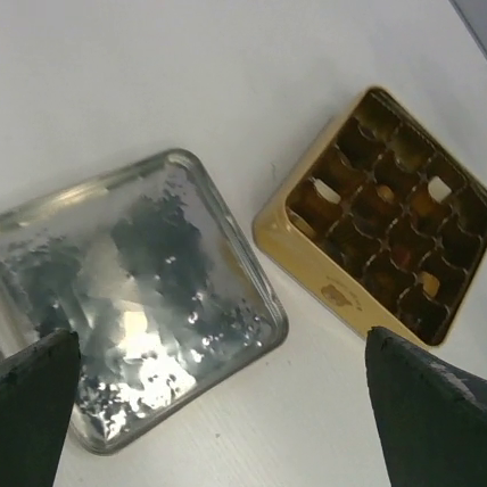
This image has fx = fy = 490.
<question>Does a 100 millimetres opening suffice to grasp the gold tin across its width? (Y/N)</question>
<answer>N.</answer>
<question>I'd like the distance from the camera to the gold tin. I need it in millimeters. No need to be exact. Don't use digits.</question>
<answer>Four hundred twenty-seven millimetres.</answer>
